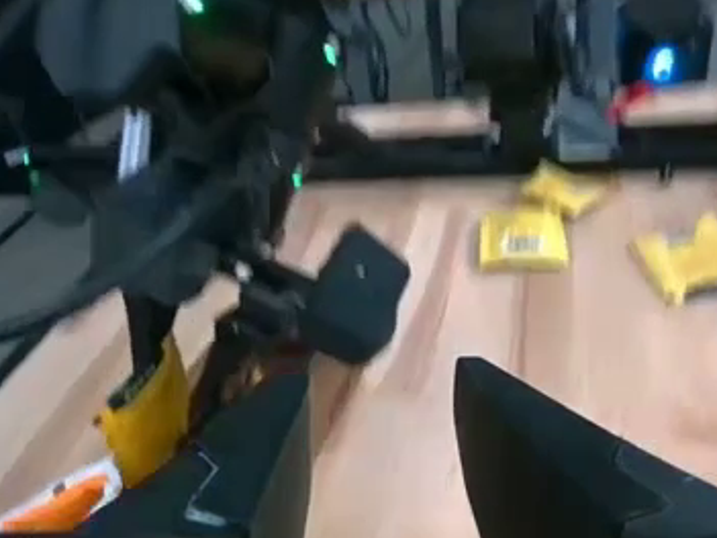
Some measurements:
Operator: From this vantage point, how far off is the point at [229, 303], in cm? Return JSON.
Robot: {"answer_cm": 53.0}
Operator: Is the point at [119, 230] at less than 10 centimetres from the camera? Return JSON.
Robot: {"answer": false}
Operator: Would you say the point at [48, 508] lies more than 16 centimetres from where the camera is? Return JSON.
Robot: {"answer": true}
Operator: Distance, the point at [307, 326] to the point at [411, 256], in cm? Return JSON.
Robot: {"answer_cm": 26.6}
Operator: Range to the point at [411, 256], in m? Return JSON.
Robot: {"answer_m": 0.543}
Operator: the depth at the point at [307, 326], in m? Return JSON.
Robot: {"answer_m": 0.287}
